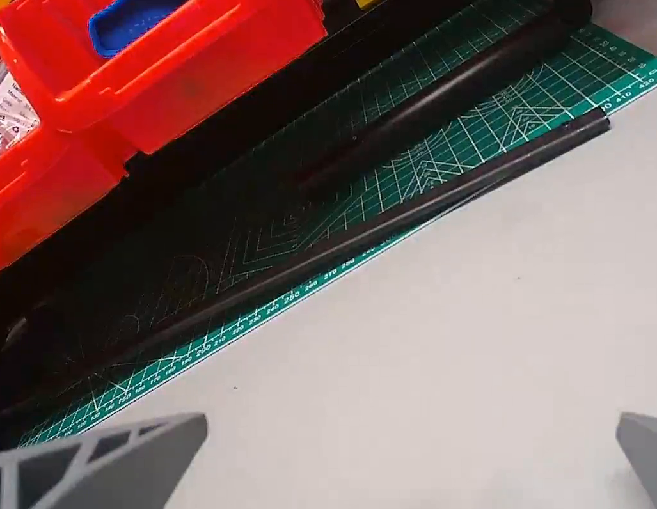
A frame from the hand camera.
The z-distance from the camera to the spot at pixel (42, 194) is 24.0 centimetres.
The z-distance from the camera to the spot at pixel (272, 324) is 26.7 centimetres.
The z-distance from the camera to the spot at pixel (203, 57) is 21.3 centimetres.
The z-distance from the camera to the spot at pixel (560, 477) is 13.3 centimetres.
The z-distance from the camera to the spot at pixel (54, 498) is 7.6 centimetres.
